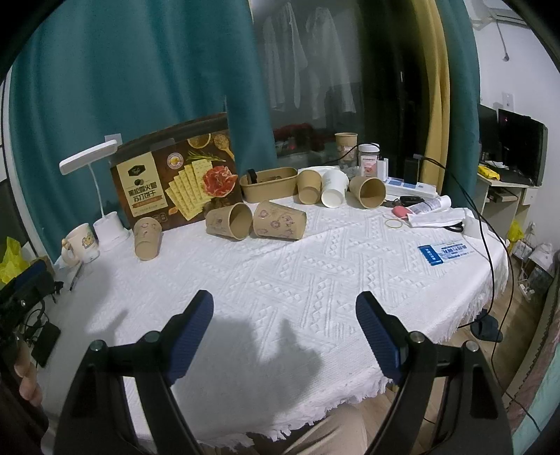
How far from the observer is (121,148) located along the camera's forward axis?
387 millimetres

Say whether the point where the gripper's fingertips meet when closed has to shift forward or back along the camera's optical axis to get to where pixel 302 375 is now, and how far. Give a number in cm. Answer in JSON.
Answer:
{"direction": "forward", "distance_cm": 6.3}

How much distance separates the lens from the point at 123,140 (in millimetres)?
461

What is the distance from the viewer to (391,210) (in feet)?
1.495

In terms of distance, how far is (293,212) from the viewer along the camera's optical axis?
0.386 m

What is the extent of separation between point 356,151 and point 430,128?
0.448 metres

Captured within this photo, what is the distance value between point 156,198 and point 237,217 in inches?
9.19

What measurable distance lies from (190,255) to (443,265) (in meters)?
0.474

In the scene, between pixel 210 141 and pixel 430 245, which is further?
pixel 210 141

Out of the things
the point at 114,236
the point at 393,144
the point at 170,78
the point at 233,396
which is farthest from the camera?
the point at 393,144

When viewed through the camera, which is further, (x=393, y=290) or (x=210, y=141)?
(x=210, y=141)

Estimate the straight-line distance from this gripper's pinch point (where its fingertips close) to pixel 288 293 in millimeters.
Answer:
176

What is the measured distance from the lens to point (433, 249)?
31.8 cm

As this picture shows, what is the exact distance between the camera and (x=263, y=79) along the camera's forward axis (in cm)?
47.3

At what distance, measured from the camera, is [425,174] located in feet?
2.567

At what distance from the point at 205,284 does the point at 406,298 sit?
1.013ft

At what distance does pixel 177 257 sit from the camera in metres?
0.409

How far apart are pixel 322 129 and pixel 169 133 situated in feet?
3.362

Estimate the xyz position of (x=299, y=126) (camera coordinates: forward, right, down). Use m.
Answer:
(1.124, 0.094, -0.621)

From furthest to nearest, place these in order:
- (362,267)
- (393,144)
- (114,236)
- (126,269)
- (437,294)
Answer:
(393,144)
(114,236)
(126,269)
(362,267)
(437,294)

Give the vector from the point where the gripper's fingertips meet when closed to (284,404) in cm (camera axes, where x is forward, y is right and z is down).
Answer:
(3.6, 0.1, 13.4)

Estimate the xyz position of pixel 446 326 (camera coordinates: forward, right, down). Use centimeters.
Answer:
(22.1, 23.7, 13.2)

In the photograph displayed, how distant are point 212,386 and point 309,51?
1.563 m

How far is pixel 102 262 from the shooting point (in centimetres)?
42.0

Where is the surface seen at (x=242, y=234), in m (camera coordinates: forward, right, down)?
(0.442, -0.083, 0.001)

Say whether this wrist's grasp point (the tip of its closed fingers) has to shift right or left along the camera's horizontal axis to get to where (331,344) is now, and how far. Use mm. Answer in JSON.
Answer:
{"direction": "right", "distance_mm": 55}
